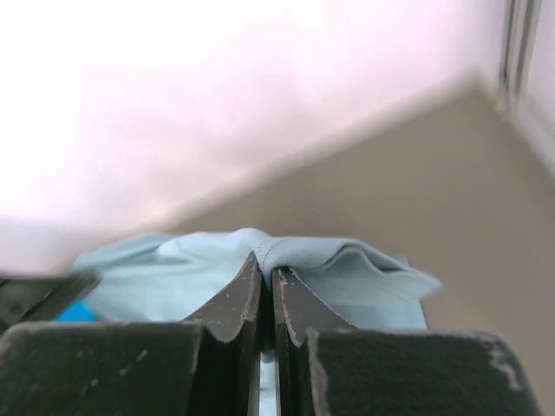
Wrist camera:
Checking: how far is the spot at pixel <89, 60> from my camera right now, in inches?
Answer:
17.1in
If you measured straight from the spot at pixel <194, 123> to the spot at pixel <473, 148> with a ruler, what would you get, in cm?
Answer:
46.3cm
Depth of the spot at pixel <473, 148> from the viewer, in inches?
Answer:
22.3in
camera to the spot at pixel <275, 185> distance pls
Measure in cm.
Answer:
72.7cm
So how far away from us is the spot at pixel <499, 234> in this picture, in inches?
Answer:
19.1in
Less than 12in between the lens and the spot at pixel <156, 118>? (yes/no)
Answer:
no
